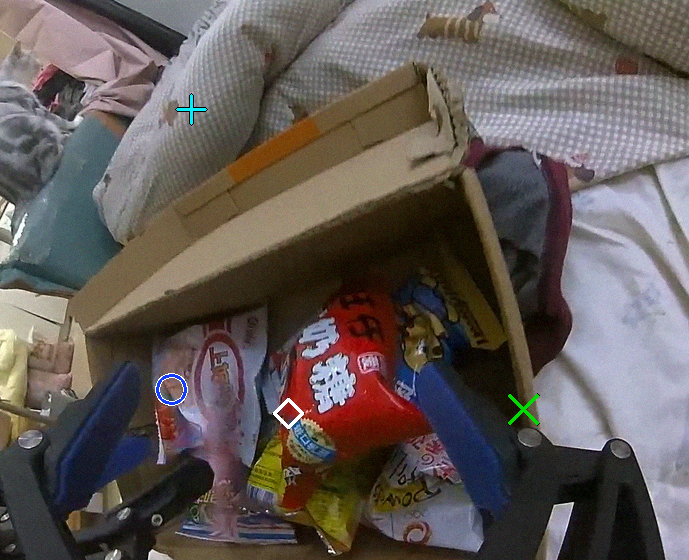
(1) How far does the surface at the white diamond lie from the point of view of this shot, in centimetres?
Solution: 15.3 cm
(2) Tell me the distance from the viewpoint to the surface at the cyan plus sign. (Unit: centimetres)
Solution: 32.9 cm
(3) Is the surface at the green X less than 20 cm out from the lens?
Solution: yes
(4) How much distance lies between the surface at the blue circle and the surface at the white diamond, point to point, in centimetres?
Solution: 11.6 cm
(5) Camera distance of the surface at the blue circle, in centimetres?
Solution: 22.1 cm
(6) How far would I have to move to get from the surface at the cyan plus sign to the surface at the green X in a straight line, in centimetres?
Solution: 38.3 cm
